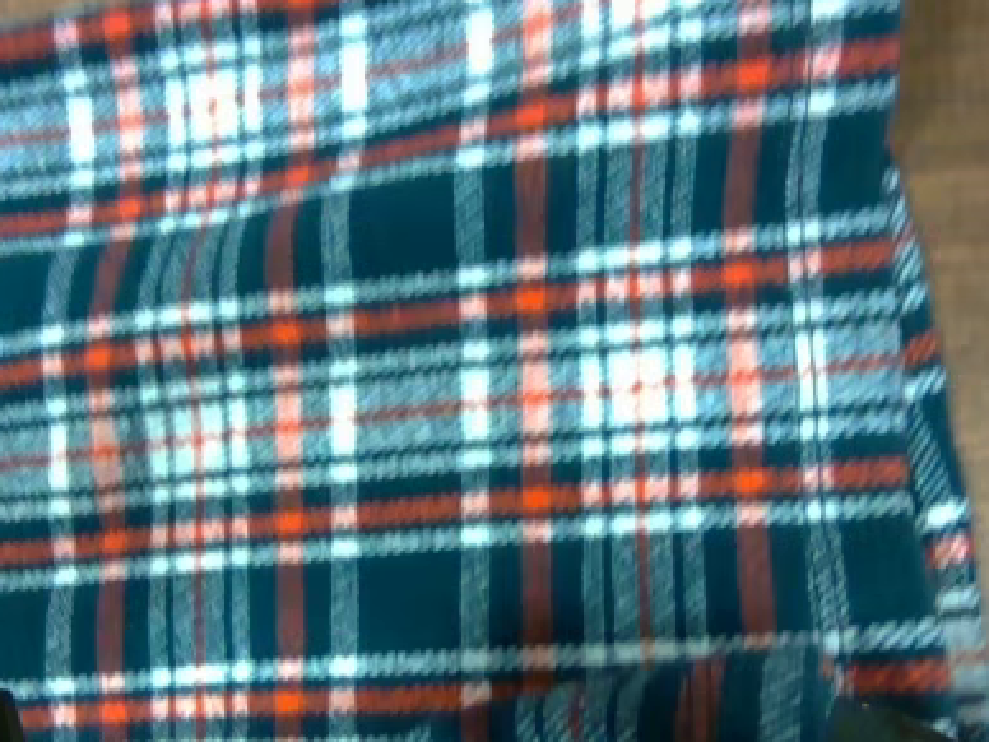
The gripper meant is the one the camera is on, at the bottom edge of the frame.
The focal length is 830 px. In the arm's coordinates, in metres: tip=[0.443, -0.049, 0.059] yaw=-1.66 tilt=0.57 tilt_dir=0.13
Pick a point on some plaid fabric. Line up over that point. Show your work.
Plaid fabric: pixel (350, 383)
Going straight down, the gripper lands at: (490, 660)
Error right in the image ≈ -0.029 m
Error up in the image ≈ 0.055 m
Image right, in the arm's axes = (cos(yaw), sin(yaw)) = (cos(-1.66), sin(-1.66)) = (-0.089, -0.996)
Image up, in the arm's axes = (-sin(yaw), cos(yaw)) = (0.996, -0.089)
Move = error right · image right + error up · image up = -0.029 · (-0.089, -0.996) + 0.055 · (0.996, -0.089) = (0.057, 0.024) m
New position = tip + move = (0.443, -0.049) + (0.057, 0.024) = (0.500, -0.025) m
Distance to move = √(0.057² + 0.024²) = 0.062 m
Already lined up (within 0.02 m)? 0.062 ≥ 0.02, so no
